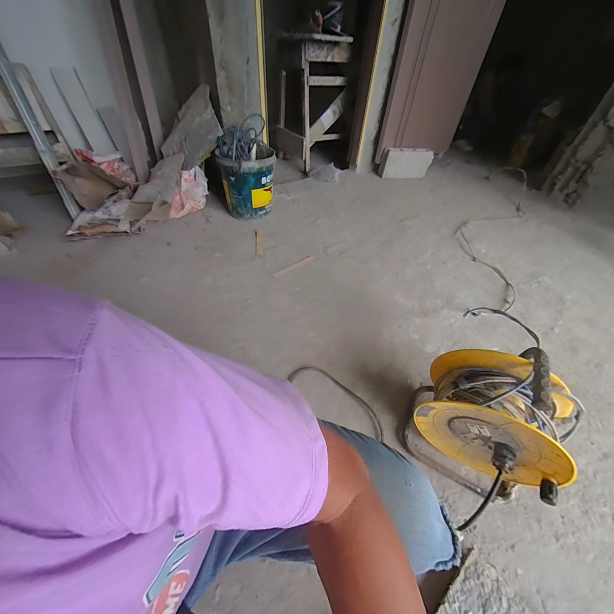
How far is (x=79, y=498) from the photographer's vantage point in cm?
10.7

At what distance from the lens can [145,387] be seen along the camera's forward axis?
0.414 ft

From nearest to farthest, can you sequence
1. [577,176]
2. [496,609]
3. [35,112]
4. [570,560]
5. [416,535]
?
[416,535] < [496,609] < [570,560] < [35,112] < [577,176]

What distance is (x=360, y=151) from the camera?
2274 millimetres

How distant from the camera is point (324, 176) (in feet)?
6.909

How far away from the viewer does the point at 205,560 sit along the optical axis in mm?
315

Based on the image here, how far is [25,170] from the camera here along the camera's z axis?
69.31 inches

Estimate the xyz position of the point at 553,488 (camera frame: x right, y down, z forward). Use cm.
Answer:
(46.8, 34.5, 49.1)

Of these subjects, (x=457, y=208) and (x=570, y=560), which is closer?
(x=570, y=560)

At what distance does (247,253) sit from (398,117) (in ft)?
6.306

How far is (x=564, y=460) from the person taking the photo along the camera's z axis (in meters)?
0.462

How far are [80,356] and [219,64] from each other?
6.448 feet

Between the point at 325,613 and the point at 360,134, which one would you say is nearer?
the point at 325,613

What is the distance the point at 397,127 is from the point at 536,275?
1.786 m

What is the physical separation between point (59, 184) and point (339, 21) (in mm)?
2153

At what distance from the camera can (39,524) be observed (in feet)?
0.331

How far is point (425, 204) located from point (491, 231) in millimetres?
463

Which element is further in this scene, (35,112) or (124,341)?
(35,112)

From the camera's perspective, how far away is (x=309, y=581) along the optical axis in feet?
1.652

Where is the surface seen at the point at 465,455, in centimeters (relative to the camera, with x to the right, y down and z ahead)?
(39.2, 36.9, 63.9)

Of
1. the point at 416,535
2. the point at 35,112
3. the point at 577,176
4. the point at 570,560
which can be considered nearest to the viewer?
the point at 416,535

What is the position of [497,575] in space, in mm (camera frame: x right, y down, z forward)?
(375, 530, 509)

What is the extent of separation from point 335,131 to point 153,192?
5.597 feet
